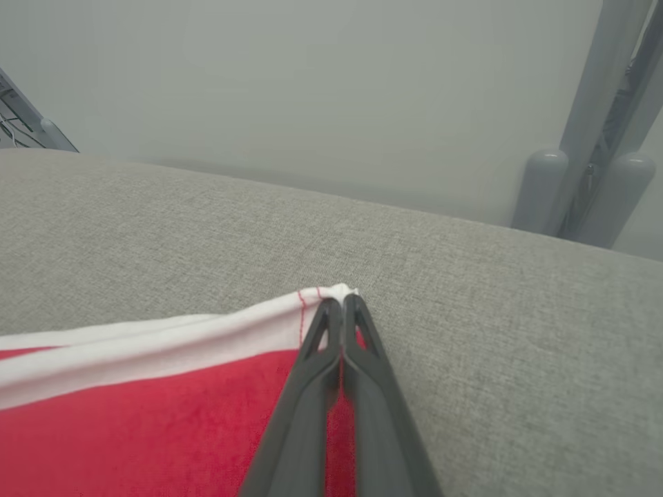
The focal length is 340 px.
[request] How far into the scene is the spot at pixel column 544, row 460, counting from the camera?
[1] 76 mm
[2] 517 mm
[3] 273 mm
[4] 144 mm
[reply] [1] 76 mm
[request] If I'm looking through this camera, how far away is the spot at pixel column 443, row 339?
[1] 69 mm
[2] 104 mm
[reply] [2] 104 mm
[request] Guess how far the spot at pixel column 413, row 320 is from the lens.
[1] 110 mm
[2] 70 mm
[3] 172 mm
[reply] [1] 110 mm
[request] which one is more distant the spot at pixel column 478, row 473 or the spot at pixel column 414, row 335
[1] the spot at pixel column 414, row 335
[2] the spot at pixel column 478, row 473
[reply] [1] the spot at pixel column 414, row 335
